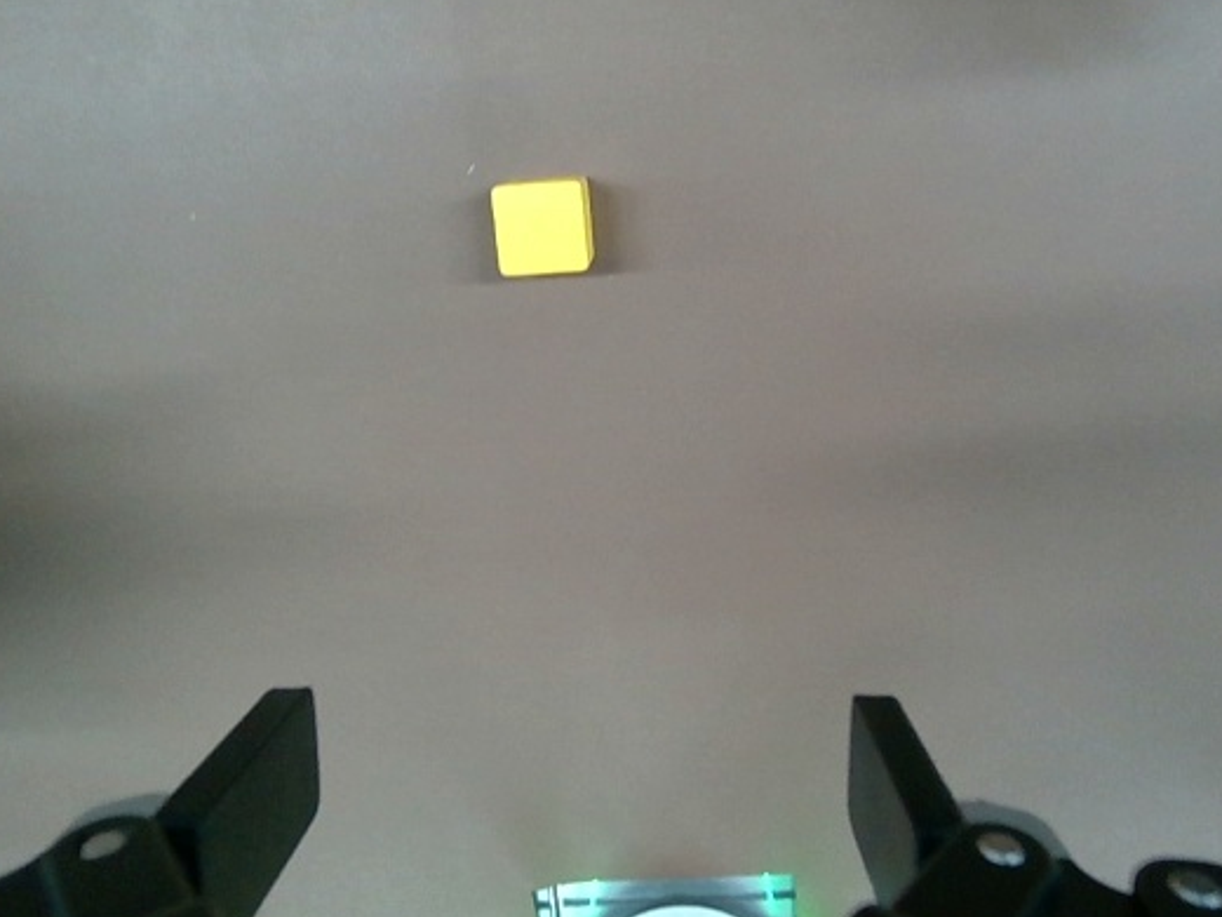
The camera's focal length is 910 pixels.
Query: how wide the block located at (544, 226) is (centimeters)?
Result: ~5.4 cm.
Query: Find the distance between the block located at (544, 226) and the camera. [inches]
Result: ~19.7 in.
